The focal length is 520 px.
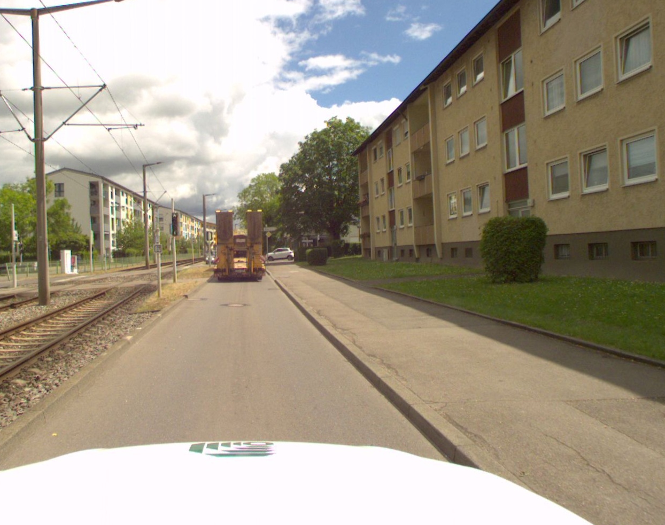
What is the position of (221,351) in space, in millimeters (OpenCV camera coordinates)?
(-1732, 1343, 7740)

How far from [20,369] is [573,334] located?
306 inches

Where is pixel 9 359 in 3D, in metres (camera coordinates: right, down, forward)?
(-5.39, 1.63, 7.79)

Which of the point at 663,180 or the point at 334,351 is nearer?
the point at 334,351

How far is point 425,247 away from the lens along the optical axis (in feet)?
104

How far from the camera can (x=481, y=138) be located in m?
24.4

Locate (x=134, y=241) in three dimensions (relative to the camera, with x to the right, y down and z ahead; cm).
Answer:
(-2977, -311, 7315)

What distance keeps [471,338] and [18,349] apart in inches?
306

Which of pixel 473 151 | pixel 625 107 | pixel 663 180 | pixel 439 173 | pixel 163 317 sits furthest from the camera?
pixel 439 173

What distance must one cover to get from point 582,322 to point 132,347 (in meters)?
7.10

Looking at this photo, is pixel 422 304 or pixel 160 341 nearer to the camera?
pixel 160 341

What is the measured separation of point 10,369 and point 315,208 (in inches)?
1676

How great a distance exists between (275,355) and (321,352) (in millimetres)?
669

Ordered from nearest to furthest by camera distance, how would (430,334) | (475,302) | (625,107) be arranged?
(430,334), (475,302), (625,107)

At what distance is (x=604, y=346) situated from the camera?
7167 millimetres

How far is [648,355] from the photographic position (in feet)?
22.0

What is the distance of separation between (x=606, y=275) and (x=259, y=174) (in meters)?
63.7

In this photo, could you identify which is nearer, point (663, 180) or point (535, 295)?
point (535, 295)

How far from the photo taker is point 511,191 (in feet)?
71.5

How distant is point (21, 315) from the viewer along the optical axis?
13111 mm

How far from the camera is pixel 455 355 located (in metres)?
7.05

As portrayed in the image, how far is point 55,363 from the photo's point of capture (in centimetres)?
675

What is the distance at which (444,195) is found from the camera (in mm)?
28364
